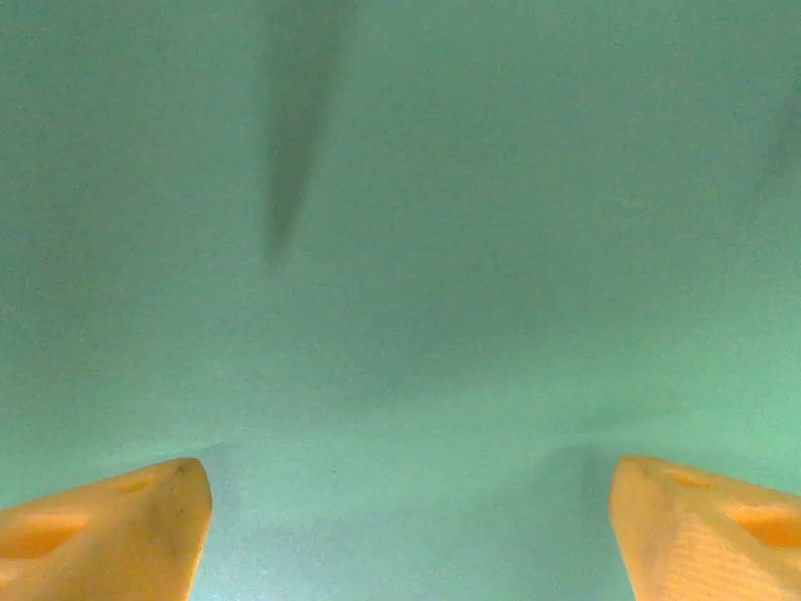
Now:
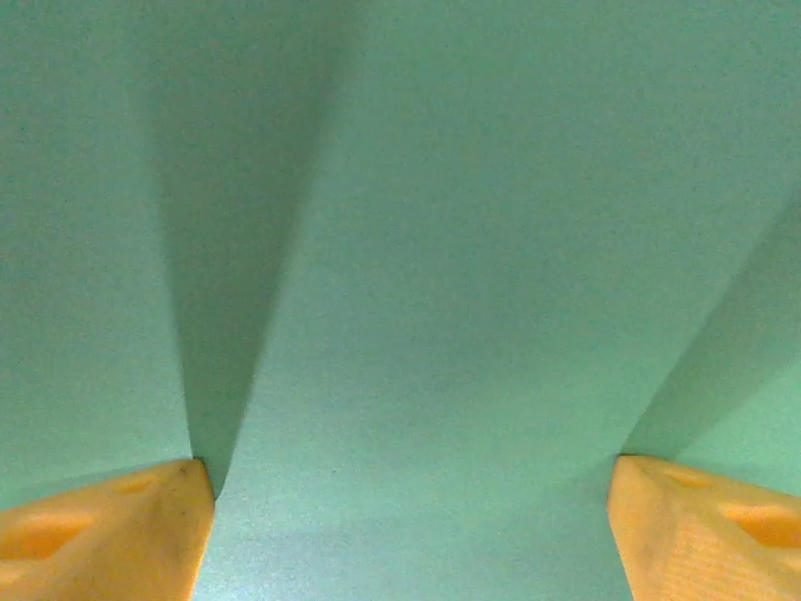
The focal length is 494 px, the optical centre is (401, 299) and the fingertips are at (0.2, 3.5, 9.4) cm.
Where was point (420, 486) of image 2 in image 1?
[410, 474]
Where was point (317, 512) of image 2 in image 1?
[315, 505]
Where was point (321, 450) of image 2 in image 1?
[317, 443]
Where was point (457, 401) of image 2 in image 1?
[444, 390]
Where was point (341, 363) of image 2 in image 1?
[335, 358]
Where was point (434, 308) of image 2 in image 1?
[427, 302]
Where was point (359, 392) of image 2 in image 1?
[354, 385]
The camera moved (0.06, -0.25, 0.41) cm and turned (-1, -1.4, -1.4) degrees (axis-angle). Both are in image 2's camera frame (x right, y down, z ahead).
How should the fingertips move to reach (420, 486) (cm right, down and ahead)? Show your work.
Match in image 1: (410, 474)
Lens distortion: small
Without the rotation = (410, 474) rotated by (1, 1.4, 1.4) degrees = (418, 465)
Shift in y = 465 − 486 = -21 px
Pixels from centre = 465 − 299 = 166 px
Depth = (focal length × move down − pixels from centre × move ahead) ÷ shift = (494 × (-0.25) − 166 × 0.41) ÷ (-21) = (-123.5 − 68.06) ÷ (-21) = -191.56 ÷ (-21) = 9.1 cm
Right of the camera = (x − centre x) × depth ÷ focal length = (420 − 401) × 9.1 ÷ 494 = 0.4 cm
Down from the camera = (y − centre y) × depth ÷ focal length = (486 − 299) × 9.1 ÷ 494 = 3.4 cm
Offset = (right, down, depth) − fingertips = (0.4, 3.4, 9.1) − (0.2, 3.5, 9.4) = (0.2, -0.1, -0.3) cm
Would closing now pinch that exact spot? yes
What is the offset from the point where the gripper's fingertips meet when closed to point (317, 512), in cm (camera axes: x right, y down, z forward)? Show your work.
Match in image 1: (315, 505)
Lens distortion: small
Without the rotation = (315, 505) rotated by (1, 1.4, 1.4) degrees = (323, 492)
Shift in y = 492 − 512 = -20 px
Pixels from centre = 492 − 299 = 193 px
Depth = (focal length × move down − pixels from centre × move ahead) ÷ shift = (494 × (-0.25) − 193 × 0.41) ÷ (-20) = (-123.5 − 79.13) ÷ (-20) = -202.63 ÷ (-20) = 10.1 cm
Right of the camera = (x − centre x) × depth ÷ focal length = (317 − 401) × 10.1 ÷ 494 = -1.7 cm
Down from the camera = (y − centre y) × depth ÷ focal length = (512 − 299) × 10.1 ÷ 494 = 4.4 cm
Offset = (right, down, depth) − fingertips = (-1.7, 4.4, 10.1) − (0.2, 3.5, 9.4) = (-1.9, 0.9, 0.7) cm
Would closing now pinch that exact spot? maybe
